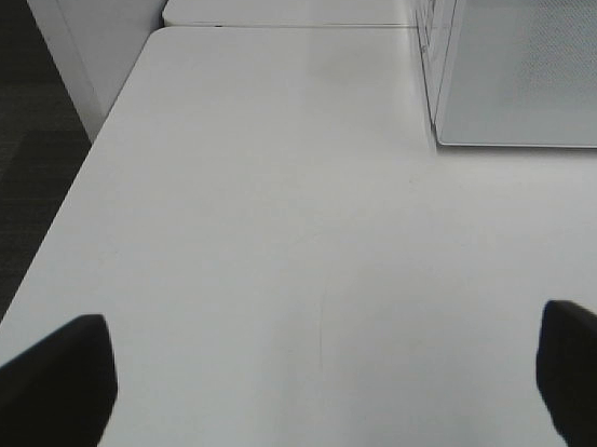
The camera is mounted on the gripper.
How far must the arm move sideways so the gripper is aligned with the microwave near column 551, row 52? Tell me briefly. Answer: It comes to 196 millimetres to the right.
Distance from the jaw tips to the microwave near column 551, row 52 along the approach axis? Tell me briefly. Answer: Close to 356 millimetres.
My camera shows the microwave near column 551, row 52; should I move up or down in this frame to point straight at it? Tell me briefly. Answer: It has to go up to point at the microwave near column 551, row 52.
